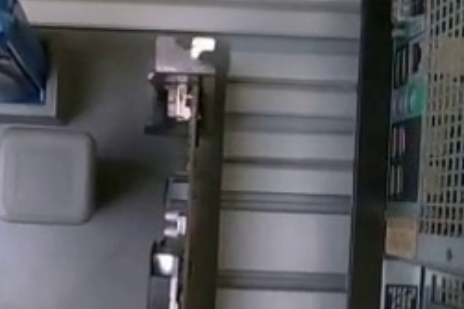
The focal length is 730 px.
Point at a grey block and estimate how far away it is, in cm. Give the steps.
Location: (45, 165)
Endpoints: (44, 222), (48, 129)
Apparent size = √((48 − 44)² + (222 − 129)²) = 93 px
Physical size ≈ 2.8 cm
Depth = focal length × physical size ÷ apparent size = 730 × 2.8 ÷ 93 = 22.0 cm
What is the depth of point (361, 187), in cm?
34.5
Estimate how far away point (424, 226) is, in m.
0.299
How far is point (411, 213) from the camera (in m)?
0.315
